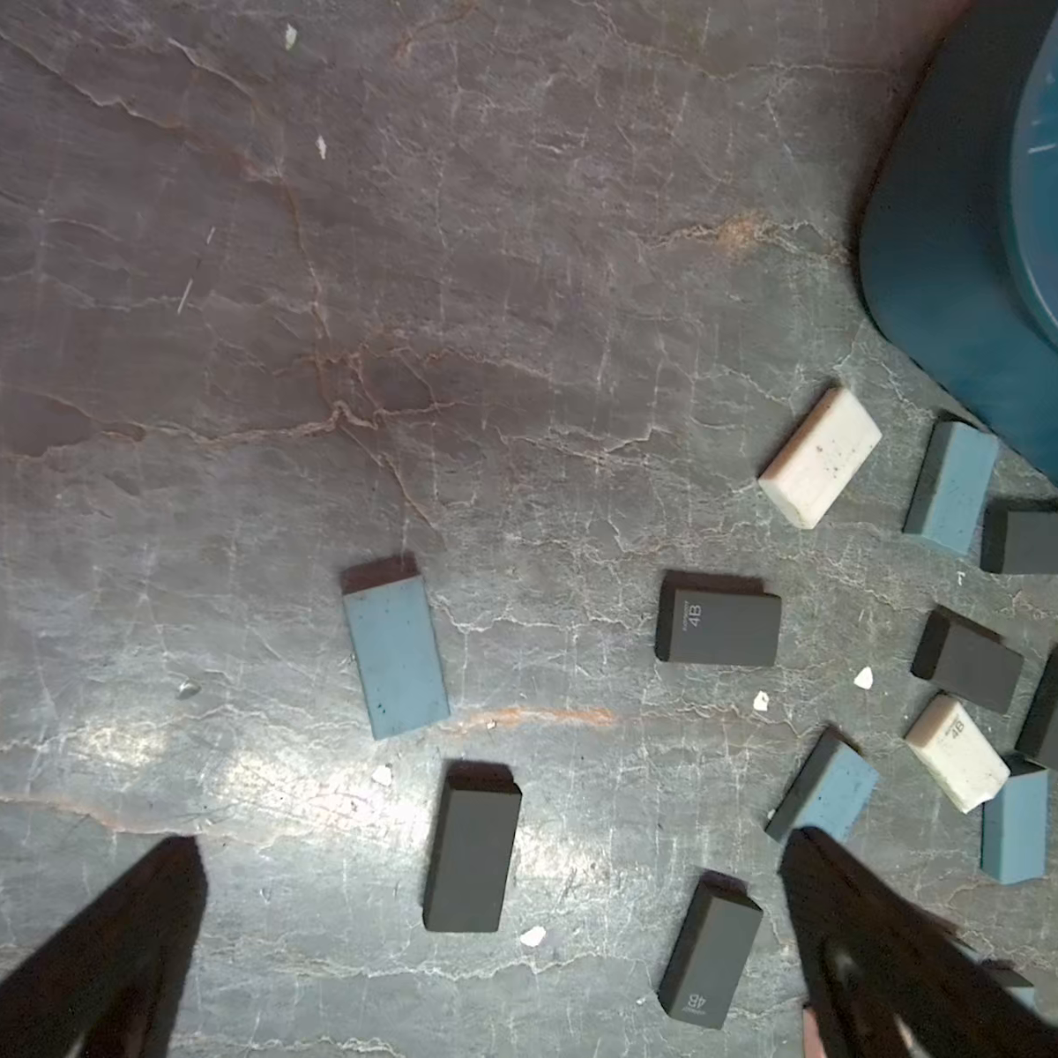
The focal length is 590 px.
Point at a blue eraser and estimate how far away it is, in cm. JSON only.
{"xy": [959, 460], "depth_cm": 23.1}
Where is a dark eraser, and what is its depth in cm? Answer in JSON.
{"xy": [718, 931], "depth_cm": 21.8}
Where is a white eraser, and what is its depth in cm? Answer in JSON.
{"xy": [836, 438], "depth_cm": 21.7}
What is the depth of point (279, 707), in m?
0.184
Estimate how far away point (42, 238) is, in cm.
16.1
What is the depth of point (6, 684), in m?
0.165
